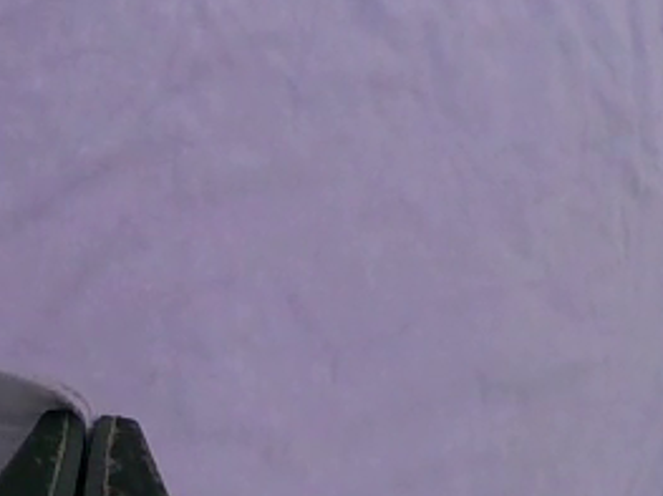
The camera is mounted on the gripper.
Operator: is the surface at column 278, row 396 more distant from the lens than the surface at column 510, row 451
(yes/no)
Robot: no
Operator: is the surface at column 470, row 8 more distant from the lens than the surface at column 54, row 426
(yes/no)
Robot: yes
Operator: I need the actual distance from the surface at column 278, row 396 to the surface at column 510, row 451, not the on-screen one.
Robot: 18.0cm
